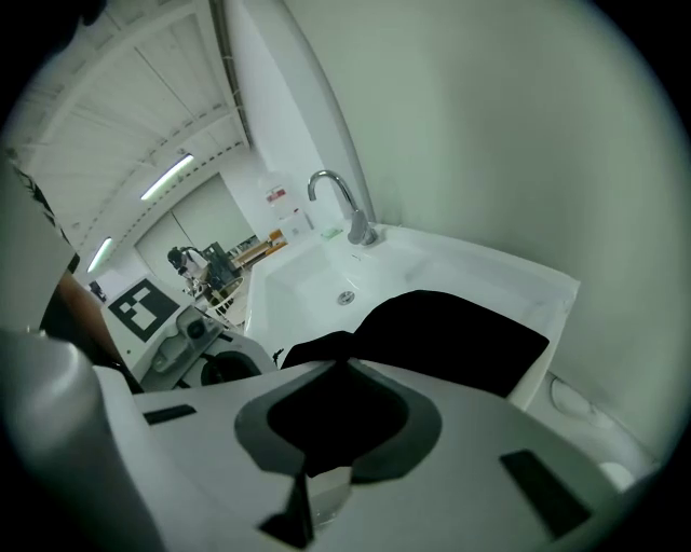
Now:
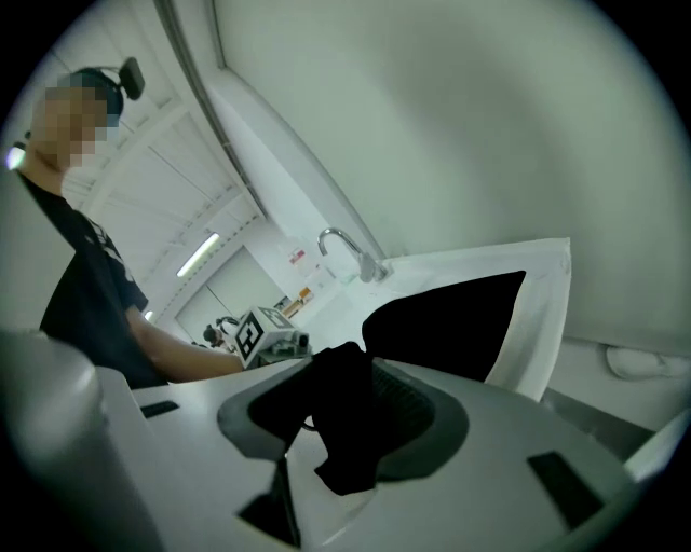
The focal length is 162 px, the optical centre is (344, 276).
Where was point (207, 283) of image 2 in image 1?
[173, 209]
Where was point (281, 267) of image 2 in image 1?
[255, 204]
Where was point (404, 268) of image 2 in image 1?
[397, 240]
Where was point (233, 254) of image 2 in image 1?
[205, 181]
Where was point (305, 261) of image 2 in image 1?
[283, 202]
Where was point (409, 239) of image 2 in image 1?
[408, 210]
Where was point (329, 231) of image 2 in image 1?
[325, 173]
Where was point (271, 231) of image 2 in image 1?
[253, 161]
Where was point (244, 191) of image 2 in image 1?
[233, 112]
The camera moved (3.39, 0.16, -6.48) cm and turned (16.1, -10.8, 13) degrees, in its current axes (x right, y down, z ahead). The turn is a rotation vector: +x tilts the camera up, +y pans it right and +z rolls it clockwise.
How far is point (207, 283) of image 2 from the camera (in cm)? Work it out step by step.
Same point in image 1: (173, 209)
Lens distortion: too large to triangulate
Depth by eye ~ 411.1 cm
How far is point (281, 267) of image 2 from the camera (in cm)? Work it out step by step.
Same point in image 1: (255, 204)
Lens distortion: too large to triangulate
Depth by eye ~ 438.2 cm
